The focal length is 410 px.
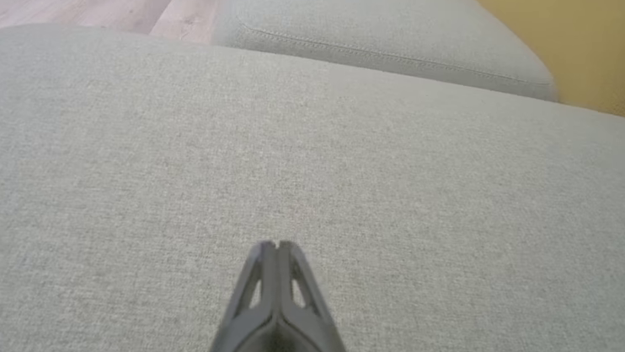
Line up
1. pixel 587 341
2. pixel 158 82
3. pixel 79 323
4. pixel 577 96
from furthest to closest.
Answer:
pixel 577 96 > pixel 158 82 > pixel 587 341 > pixel 79 323

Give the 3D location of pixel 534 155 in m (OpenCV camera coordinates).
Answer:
(0.177, -0.015, 0.346)

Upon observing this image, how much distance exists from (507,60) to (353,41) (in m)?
0.256

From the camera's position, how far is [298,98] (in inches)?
13.81

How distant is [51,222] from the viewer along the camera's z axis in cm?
19.7

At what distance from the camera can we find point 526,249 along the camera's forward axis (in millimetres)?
254

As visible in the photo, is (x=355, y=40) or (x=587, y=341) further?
(x=355, y=40)

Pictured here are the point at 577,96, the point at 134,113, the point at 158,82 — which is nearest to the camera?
the point at 134,113

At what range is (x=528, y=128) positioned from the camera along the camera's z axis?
39.3cm

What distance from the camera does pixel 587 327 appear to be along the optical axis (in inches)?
8.66

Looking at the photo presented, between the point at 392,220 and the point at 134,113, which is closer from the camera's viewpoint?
the point at 392,220

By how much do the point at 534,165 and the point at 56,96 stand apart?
1.192 ft

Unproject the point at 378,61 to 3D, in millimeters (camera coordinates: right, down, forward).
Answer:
(96, -168, 638)

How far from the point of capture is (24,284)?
0.552ft

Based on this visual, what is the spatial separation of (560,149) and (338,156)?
0.679 feet

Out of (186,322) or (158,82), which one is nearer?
(186,322)

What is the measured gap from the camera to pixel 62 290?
170 mm

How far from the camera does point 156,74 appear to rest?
0.344 metres

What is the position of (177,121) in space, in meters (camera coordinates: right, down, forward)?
(-0.095, -0.039, 0.288)

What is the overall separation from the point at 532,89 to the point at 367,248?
1.919ft

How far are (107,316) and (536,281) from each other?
0.741 ft

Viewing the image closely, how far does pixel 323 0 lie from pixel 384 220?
532mm

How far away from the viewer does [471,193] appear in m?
0.285
